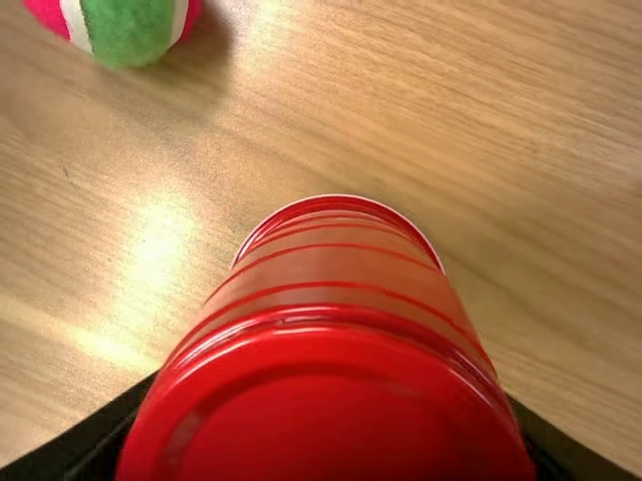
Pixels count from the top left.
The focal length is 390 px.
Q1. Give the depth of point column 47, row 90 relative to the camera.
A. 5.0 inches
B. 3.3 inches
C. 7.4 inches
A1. C

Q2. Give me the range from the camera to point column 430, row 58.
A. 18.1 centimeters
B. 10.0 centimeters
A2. A

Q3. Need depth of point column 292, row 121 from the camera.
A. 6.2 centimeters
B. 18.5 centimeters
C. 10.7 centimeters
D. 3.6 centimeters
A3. B

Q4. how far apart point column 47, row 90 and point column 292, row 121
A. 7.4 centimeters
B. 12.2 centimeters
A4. B

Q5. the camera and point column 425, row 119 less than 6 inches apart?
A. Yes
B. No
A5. B

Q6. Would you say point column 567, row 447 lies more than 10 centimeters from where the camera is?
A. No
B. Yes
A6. A

